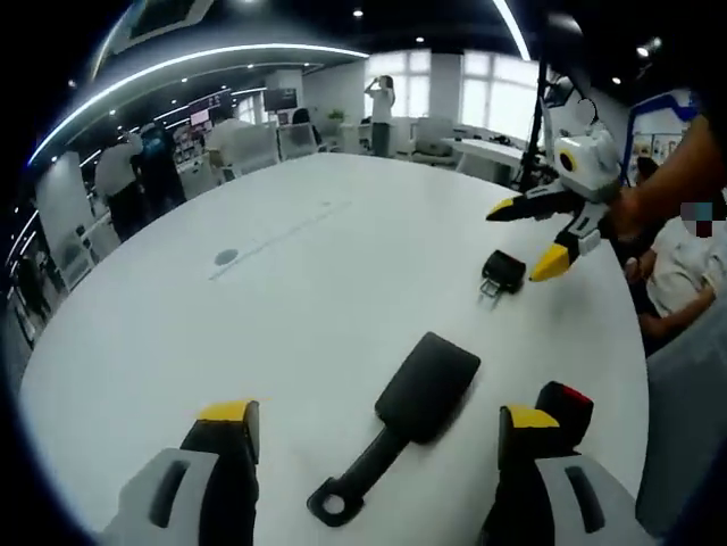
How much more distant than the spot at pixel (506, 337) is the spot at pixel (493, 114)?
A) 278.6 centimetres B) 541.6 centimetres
A
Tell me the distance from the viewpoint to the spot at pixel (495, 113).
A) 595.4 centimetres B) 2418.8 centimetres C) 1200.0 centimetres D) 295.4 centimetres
D
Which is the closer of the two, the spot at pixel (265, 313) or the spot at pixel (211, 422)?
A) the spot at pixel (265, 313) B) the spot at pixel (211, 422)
B
